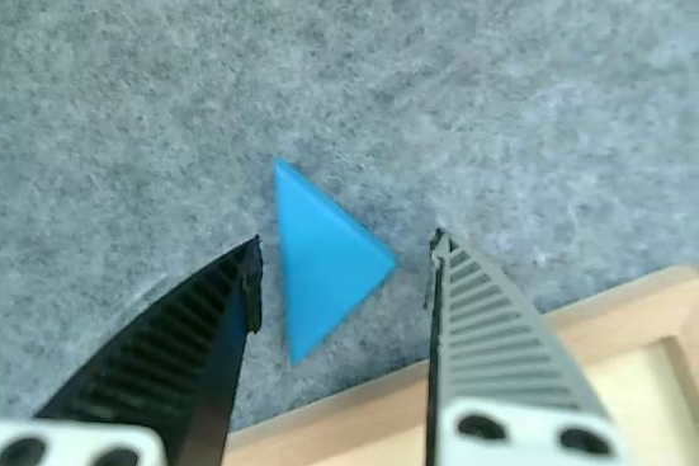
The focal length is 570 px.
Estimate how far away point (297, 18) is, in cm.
12.2
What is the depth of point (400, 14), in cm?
12.0
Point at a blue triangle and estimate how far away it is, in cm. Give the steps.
Pixel: (315, 263)
Edge pixels: (282, 262), (391, 253)
Size in pixels = sqrt((391 - 282)^2 + (262 - 253)^2) = 109 px
Actual size ≈ 2.4 cm
Distance = focal length * actual size / size in pixels = 570 * 2.4 / 109 = 12.6 cm
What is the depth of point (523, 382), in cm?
8.3
